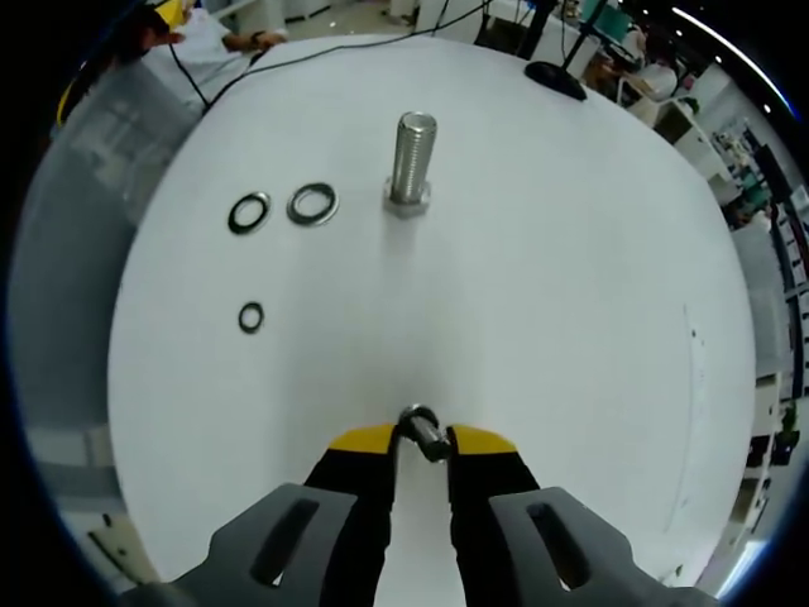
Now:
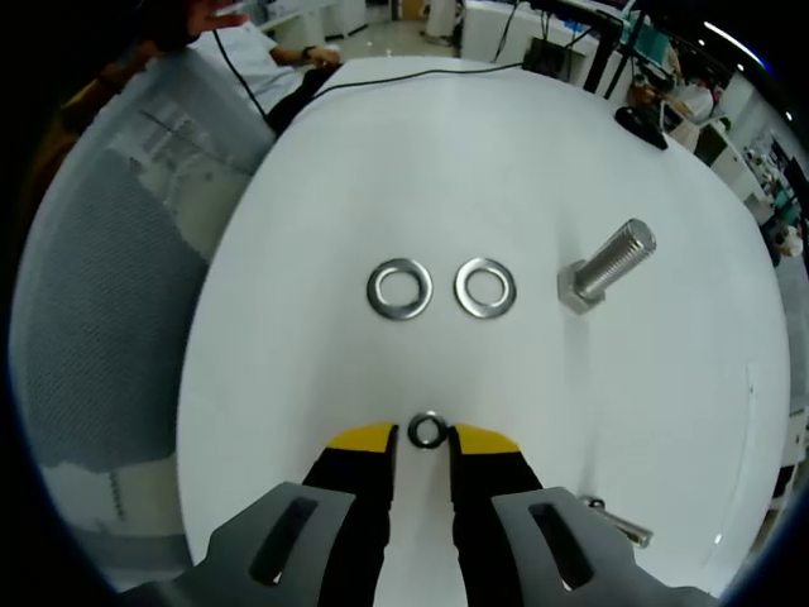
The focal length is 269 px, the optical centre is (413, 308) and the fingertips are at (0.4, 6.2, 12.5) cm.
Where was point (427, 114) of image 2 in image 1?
[334, 86]
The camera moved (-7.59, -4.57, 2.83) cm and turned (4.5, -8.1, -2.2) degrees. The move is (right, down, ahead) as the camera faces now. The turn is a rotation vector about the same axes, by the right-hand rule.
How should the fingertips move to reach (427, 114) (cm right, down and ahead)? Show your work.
Match in image 1: (334, 86)
Lens distortion: too large to triangulate
Estimated depth ≈ 20.5 cm
Right of the camera ≈ 1.3 cm
Down from the camera ≈ -18.3 cm
From the fingertips = (right, down, depth) − fingertips = (1.3, -18.3, 20.5) − (0.4, 6.2, 12.5) = (0.9, -24.5, 8.0) cm
Between the fingers? no
